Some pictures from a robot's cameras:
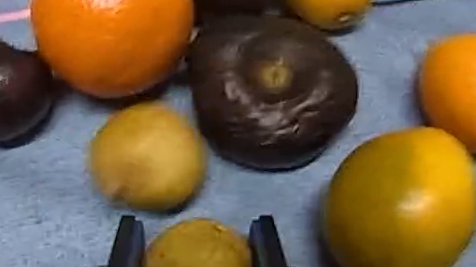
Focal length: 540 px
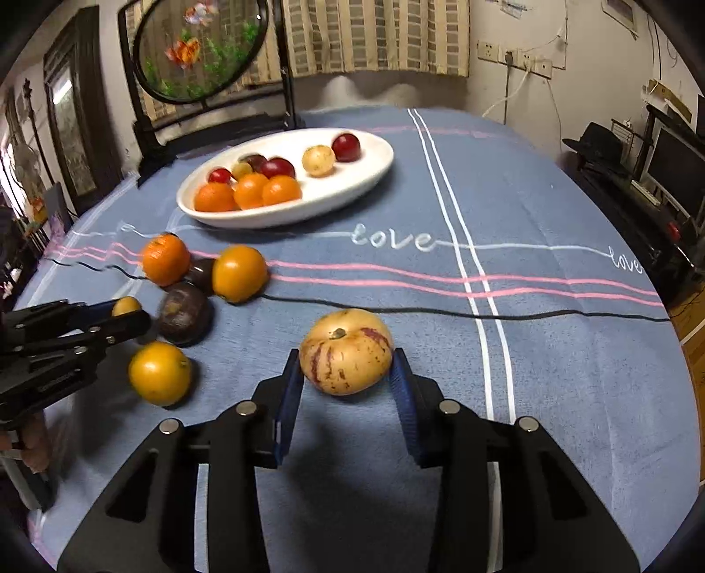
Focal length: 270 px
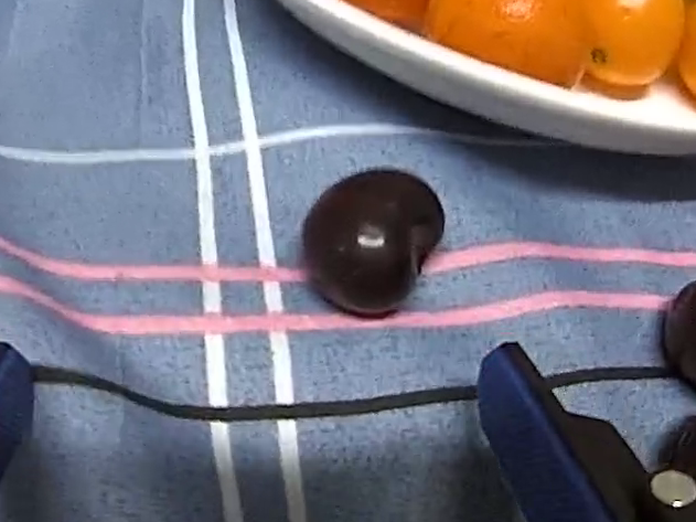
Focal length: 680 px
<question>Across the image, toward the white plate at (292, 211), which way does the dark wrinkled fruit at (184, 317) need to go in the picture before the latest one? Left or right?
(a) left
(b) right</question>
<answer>b</answer>
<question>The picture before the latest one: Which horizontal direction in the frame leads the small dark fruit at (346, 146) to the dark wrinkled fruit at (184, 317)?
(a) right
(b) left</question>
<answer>b</answer>
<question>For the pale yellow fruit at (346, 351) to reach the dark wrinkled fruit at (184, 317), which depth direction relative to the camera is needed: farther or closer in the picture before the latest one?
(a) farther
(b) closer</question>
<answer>a</answer>
